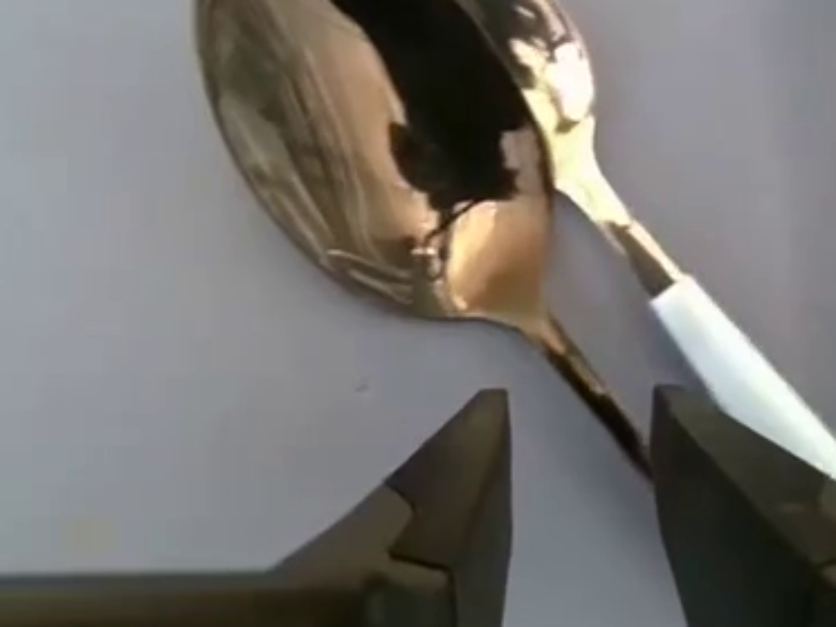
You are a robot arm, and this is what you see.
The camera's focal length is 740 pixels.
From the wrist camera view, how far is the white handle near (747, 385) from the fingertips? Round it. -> ~3 centimetres
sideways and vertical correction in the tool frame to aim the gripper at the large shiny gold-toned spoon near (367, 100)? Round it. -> 3 centimetres to the left, then 5 centimetres up
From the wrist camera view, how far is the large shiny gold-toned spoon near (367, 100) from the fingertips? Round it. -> ~6 centimetres
